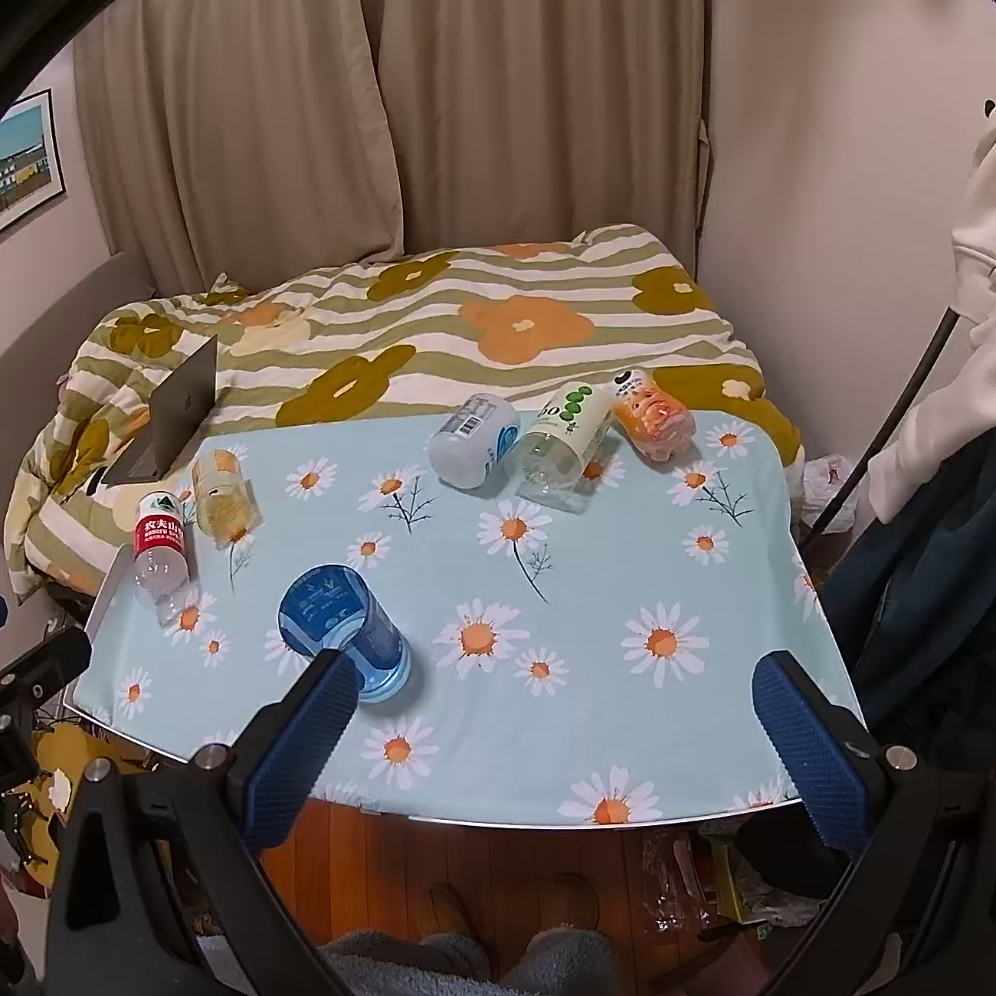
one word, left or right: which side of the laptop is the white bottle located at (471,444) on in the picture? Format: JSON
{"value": "right"}
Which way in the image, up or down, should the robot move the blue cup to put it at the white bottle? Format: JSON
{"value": "up"}
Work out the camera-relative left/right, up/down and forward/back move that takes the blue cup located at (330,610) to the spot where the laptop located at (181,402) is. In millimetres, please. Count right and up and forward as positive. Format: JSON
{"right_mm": -627, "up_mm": 316, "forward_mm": 443}
